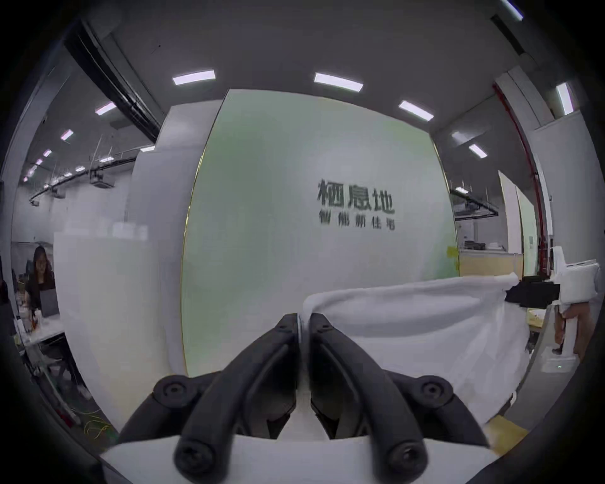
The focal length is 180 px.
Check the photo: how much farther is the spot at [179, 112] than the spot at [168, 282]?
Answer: ~0.09 m.
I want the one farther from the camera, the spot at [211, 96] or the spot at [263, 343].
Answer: The spot at [211, 96].
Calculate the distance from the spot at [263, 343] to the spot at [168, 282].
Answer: ~0.50 m.
